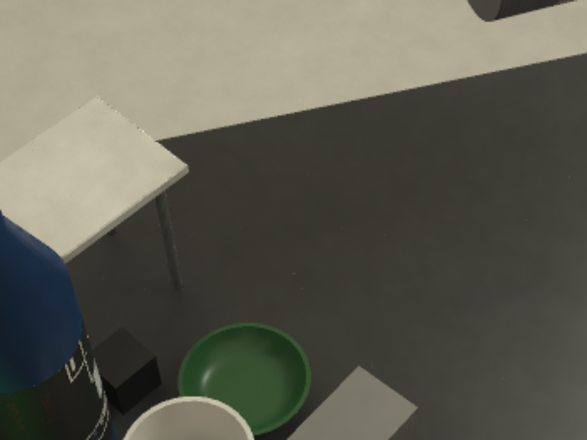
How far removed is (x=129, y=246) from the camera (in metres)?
0.921

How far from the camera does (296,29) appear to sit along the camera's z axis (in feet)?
7.032

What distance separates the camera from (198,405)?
0.717 m

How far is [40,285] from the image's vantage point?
64.6 cm

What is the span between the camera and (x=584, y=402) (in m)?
0.825

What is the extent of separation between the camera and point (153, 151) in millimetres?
815

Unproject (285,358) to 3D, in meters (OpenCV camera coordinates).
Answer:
(-0.005, 0.091, 0.845)

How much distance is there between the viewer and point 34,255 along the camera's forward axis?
0.645 metres

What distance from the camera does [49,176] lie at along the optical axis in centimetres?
80.6

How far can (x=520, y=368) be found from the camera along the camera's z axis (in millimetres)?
843

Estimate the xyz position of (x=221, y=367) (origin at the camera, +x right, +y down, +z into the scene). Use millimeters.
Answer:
(-47, 97, 848)
